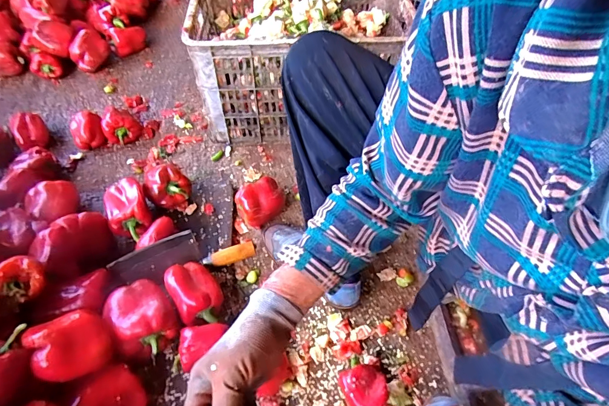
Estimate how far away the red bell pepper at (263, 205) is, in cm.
80.5
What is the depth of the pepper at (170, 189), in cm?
80.0
